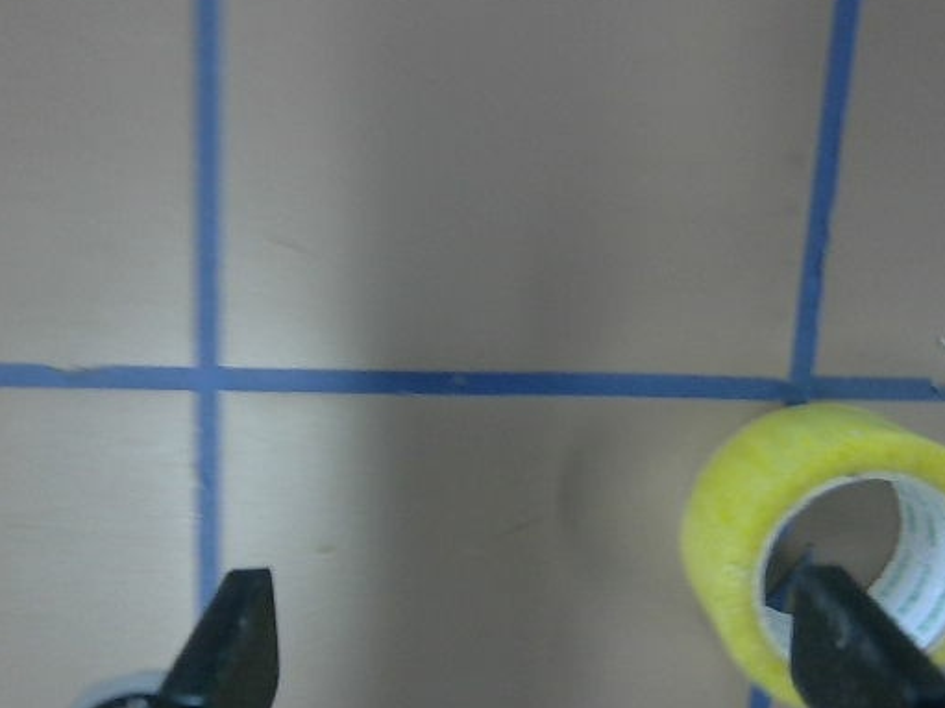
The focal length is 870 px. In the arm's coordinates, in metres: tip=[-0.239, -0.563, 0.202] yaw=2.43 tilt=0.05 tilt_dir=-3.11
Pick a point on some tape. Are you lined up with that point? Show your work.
Tape: pixel (942, 585)
Going straight down, the gripper lands at: (493, 396)
Error right in the image: about 0.171 m
Error up in the image: about -0.072 m
Image right, in the arm's axes = (cos(yaw), sin(yaw)) = (cos(2.43), sin(2.43)) = (-0.757, 0.653)
Image up, in the arm's axes = (-sin(yaw), cos(yaw)) = (-0.653, -0.757)
Move = error right * image right + error up * image up = 0.171 * (-0.757, 0.653) + (-0.072) * (-0.653, -0.757) = (-0.082, 0.166) m
Goal = tip + move = (-0.239, -0.563) + (-0.082, 0.166) = (-0.321, -0.397) m
Distance to move = sqrt((-0.082)^2 + 0.166^2) = 0.185 m
Lined up (within 0.02 m)? 0.185 >= 0.02, so no
